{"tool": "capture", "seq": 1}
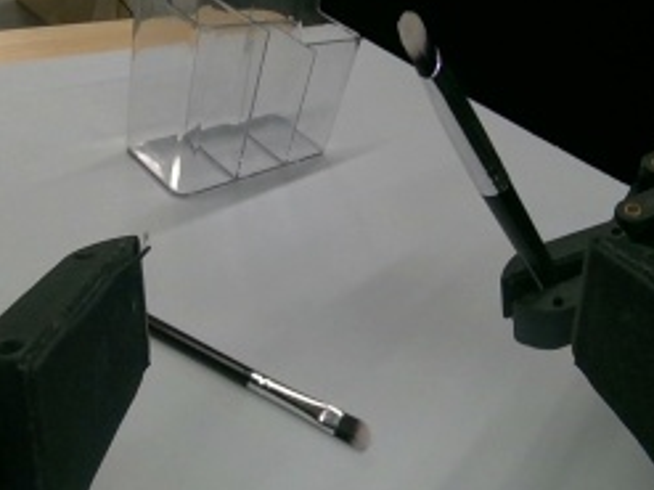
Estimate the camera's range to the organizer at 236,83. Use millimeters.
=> 295 mm
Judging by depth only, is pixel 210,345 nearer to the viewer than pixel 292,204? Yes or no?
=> yes
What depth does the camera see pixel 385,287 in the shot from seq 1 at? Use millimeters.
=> 312 mm
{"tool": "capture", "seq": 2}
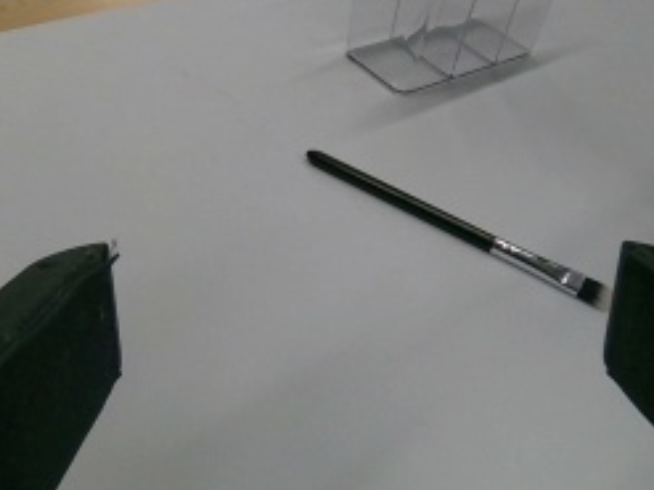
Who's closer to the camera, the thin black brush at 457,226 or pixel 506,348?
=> pixel 506,348
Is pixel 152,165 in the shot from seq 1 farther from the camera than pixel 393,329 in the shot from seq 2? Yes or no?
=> yes
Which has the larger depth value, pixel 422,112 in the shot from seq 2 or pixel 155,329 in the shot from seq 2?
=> pixel 422,112 in the shot from seq 2
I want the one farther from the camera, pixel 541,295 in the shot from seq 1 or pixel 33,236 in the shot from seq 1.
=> pixel 33,236 in the shot from seq 1
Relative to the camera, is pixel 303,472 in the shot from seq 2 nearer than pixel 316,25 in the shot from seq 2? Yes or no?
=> yes
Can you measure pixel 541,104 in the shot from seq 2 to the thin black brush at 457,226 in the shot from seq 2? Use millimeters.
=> 144 mm
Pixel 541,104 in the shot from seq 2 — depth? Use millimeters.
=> 361 mm
